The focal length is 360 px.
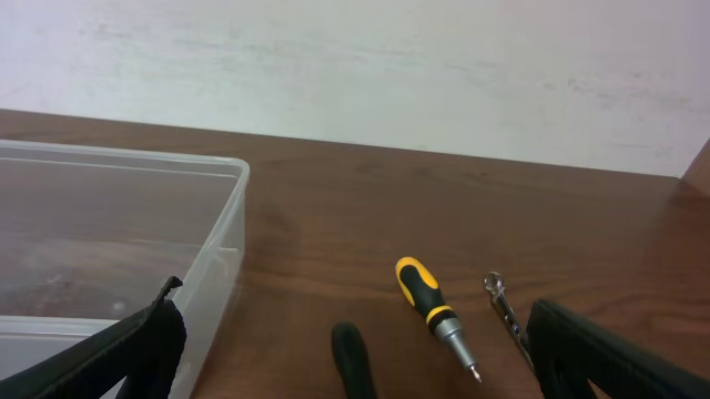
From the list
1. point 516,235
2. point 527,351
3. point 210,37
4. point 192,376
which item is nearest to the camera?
point 192,376

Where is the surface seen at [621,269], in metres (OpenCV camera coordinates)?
(0.297, 0.079, 0.392)

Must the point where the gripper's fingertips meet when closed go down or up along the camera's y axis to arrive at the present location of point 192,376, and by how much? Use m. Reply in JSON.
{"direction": "down", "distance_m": 0.088}

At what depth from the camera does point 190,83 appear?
1.832ft

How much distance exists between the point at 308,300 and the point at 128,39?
0.489 m

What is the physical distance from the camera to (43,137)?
20.97 inches

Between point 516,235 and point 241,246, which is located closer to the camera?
point 241,246

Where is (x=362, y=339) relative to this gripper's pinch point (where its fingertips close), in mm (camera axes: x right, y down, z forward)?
(9, 79, 193)

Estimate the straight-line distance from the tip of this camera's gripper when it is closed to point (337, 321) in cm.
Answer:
21.7

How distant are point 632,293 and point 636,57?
0.371m

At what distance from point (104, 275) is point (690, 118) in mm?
824

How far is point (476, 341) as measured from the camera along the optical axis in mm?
295

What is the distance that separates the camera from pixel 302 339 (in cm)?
28.3

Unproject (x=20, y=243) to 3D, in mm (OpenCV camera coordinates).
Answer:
(-316, 43, 340)

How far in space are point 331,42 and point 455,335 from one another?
422 mm

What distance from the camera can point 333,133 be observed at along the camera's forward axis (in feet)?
1.957

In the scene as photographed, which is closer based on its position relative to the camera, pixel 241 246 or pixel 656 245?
pixel 241 246

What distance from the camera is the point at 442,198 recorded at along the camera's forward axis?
48.9 cm

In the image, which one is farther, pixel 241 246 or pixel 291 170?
pixel 291 170

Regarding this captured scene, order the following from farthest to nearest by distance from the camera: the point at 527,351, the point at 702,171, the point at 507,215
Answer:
the point at 702,171, the point at 507,215, the point at 527,351

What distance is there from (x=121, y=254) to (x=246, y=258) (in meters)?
0.116

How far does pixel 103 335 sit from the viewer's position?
7.2 cm

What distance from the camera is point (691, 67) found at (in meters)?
0.530

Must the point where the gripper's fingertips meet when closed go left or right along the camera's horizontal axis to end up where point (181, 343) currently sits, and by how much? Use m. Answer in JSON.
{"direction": "left", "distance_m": 0.045}

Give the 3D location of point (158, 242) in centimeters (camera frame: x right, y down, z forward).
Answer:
(-18.9, 4.3, 35.0)

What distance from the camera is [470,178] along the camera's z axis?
546mm

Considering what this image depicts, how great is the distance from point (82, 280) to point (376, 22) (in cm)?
46.4
